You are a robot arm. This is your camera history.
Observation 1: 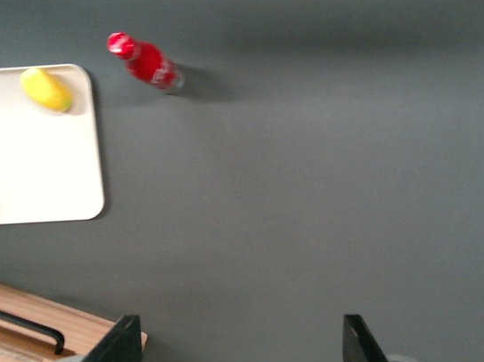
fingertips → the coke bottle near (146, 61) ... 40 cm
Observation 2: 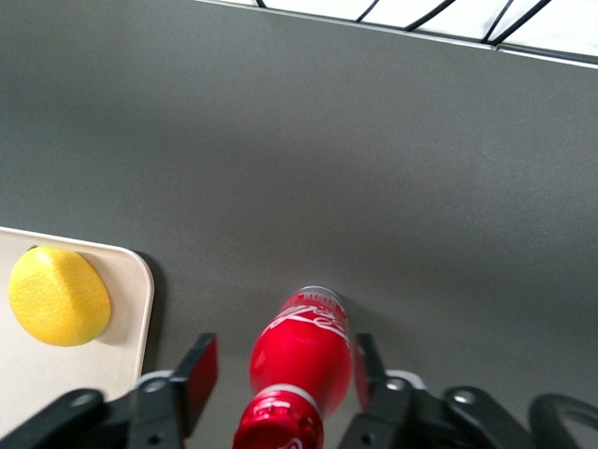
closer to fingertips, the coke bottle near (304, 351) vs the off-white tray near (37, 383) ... The coke bottle
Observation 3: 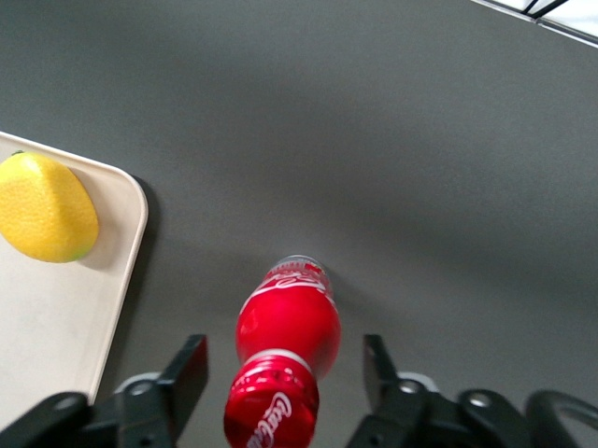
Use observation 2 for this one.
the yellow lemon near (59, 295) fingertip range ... 19 cm
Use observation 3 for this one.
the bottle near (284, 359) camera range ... 11 cm
